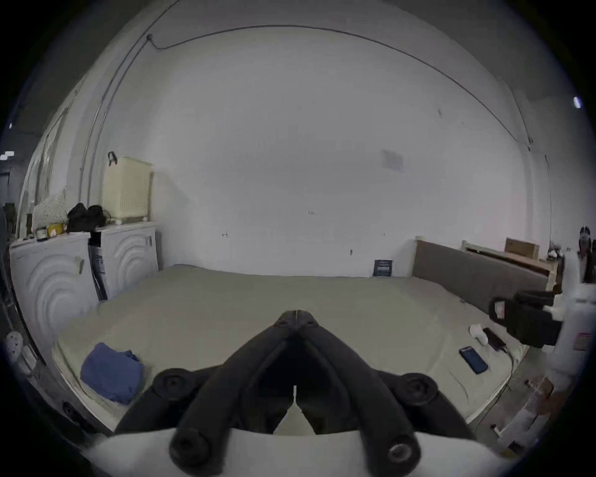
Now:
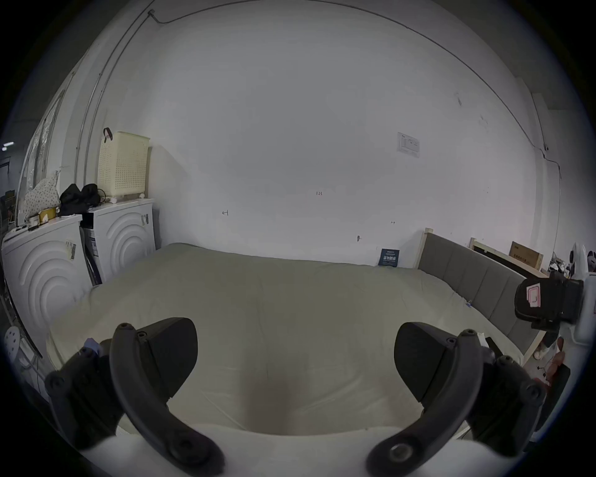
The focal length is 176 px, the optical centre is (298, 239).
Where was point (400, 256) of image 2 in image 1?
[393, 265]
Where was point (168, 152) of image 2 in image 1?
[170, 177]
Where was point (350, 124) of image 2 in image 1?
[336, 146]
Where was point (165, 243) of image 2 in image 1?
[167, 264]
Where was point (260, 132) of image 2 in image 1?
[255, 158]
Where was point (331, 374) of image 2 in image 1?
hidden
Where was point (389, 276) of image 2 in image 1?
[383, 284]
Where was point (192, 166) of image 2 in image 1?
[193, 191]
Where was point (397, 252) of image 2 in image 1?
[390, 261]
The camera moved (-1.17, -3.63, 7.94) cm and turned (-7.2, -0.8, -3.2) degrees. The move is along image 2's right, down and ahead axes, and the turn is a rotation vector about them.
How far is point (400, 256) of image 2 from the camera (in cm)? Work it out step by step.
Match in image 1: (393, 265)
Lens distortion: too large to triangulate
Depth ≈ 131.8 cm
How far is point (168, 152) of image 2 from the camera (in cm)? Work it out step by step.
Match in image 1: (170, 177)
Lens distortion: too large to triangulate
Depth ≈ 102.4 cm
